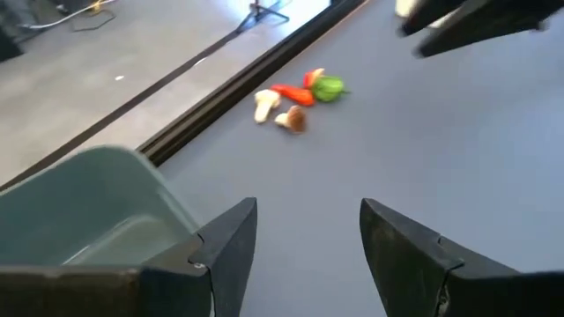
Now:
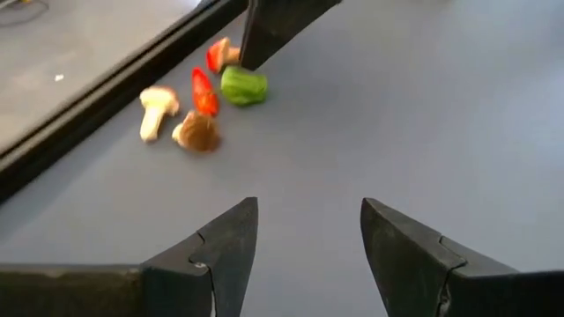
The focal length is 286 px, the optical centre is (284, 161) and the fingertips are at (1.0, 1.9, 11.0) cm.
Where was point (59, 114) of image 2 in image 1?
[203, 105]
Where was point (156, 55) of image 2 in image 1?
[263, 68]
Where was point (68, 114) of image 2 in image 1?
[209, 105]
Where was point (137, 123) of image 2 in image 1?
[251, 111]
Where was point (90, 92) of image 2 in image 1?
[221, 90]
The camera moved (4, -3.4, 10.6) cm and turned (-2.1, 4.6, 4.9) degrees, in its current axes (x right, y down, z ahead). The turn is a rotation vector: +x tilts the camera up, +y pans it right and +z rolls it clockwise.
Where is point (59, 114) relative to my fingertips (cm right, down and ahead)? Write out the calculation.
Same point in image 1: (203, 105)
Lens distortion: small
Without the rotation = (203, 105) rotated by (2.1, -4.6, -4.9) degrees = (172, 101)
Disparity in x = 172 - 59 = 113 px
Pixels from centre = 172 - 284 = -112 px
Depth = (focal length · move right - pixels from centre · move ahead) / disparity = (286 · 4 - (-112) · 10.6) / 113 = (1144 - (-1187.2)) / 113 = 2331.2 / 113 = 20.6 cm
Right of the camera ≈ -16.4 cm
Down from the camera ≈ -3.4 cm
From the fingertips = (right, down, depth) - fingertips = (-16.4, -3.4, 20.6) - (1.0, 1.9, 11.0) = (-17.4, -5.3, 9.6) cm
Between the fingers? no
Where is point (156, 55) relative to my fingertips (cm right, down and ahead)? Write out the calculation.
Same point in image 1: (263, 68)
Lens distortion: small
Without the rotation = (263, 68) rotated by (2.1, -4.6, -4.9) degrees = (231, 58)
Disparity in x = 231 - 156 = 75 px
Pixels from centre = 231 - 284 = -53 px
Depth = (focal length · move right - pixels from centre · move ahead) / disparity = (286 · 4 - (-53) · 10.6) / 75 = (1144 - (-561.8)) / 75 = 1705.8 / 75 = 22.7 cm
Right of the camera ≈ -10.3 cm
Down from the camera ≈ -8.5 cm
From the fingertips = (right, down, depth) - fingertips = (-10.3, -8.5, 22.7) - (1.0, 1.9, 11.0) = (-11.3, -10.4, 11.7) cm
Between the fingers? no
